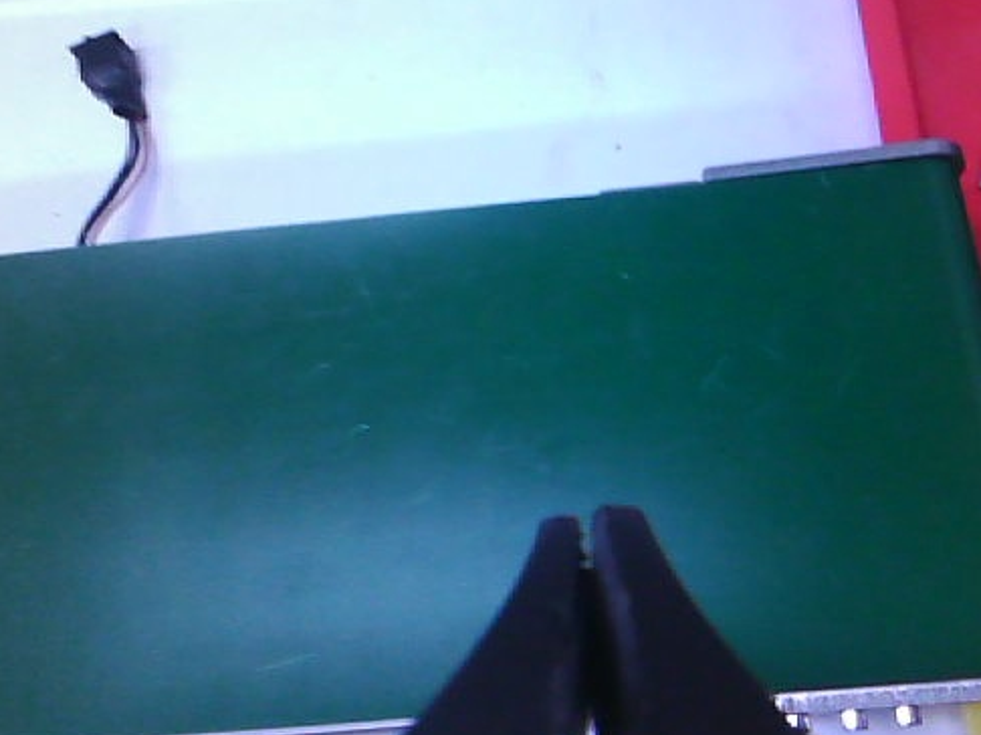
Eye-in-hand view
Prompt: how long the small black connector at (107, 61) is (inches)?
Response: 1.4 inches.

